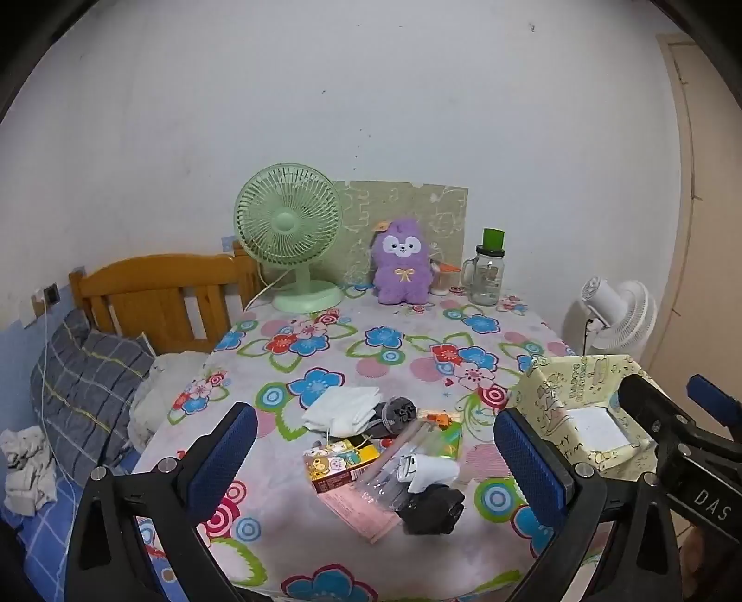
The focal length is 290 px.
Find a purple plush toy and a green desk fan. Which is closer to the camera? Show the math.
Purple plush toy: pixel (403, 277), depth ≈ 64.0 cm
Green desk fan: pixel (287, 210), depth ≈ 47.5 cm
Compare the depths: 47.5 < 64.0
Closer: green desk fan
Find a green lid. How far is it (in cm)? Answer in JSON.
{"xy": [493, 237], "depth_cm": 60.2}
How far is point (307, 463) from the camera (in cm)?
25.1
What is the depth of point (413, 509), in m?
0.206
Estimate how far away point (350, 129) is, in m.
0.597
